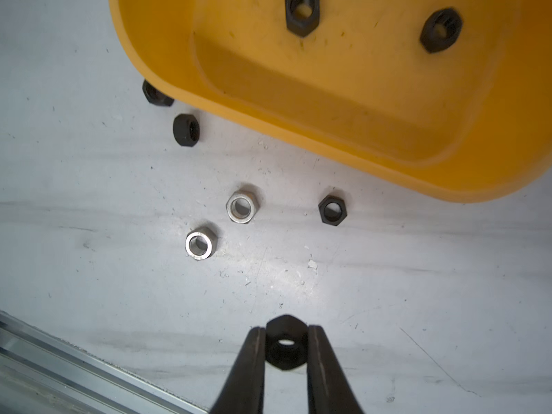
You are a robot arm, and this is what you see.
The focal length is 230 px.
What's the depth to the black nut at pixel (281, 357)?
9.0cm
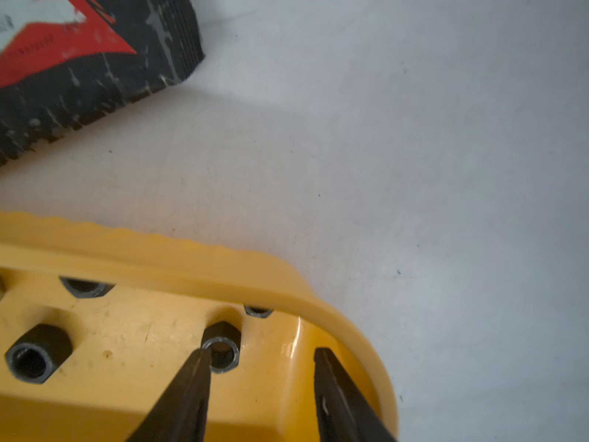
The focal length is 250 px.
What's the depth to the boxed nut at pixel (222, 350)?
12.8cm
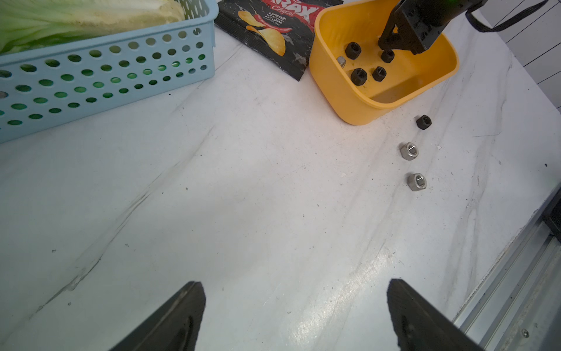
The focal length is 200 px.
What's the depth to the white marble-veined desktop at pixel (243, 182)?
24.0cm
